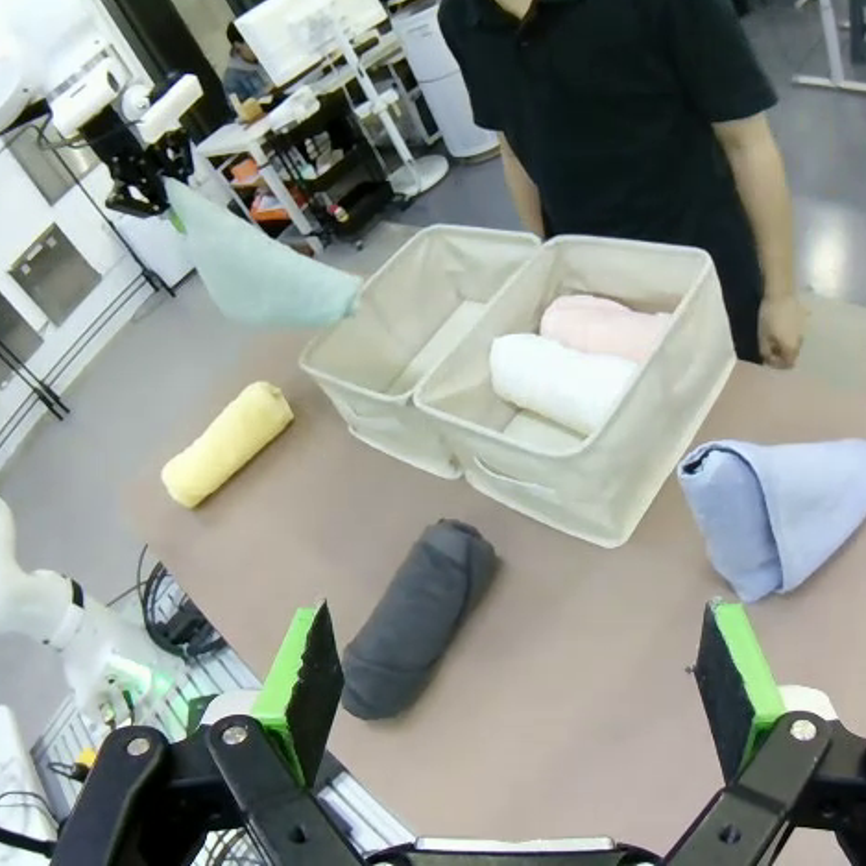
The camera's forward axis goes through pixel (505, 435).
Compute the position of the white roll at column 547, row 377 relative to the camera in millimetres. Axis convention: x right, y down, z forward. 43, -61, 681
